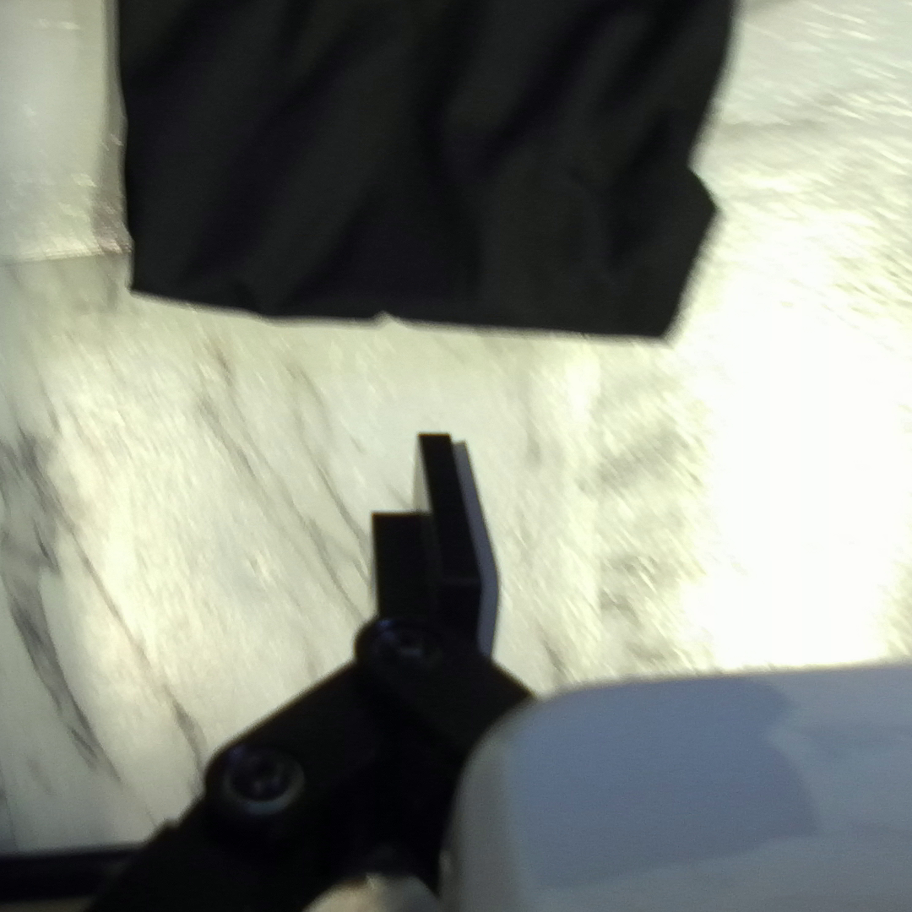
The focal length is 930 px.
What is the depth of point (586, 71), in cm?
35.9
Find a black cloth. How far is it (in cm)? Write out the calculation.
Location: (410, 156)
Opposite edges: (125, 168), (688, 168)
Size in pixels = 688 − 125 = 563 px
Physical size ≈ 22.5 cm
Distance from the camera = focal length × physical size / size in pixels = 930 × 22.5 / 563 = 37.2 cm
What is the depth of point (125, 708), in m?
0.47
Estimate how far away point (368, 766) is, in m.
0.10
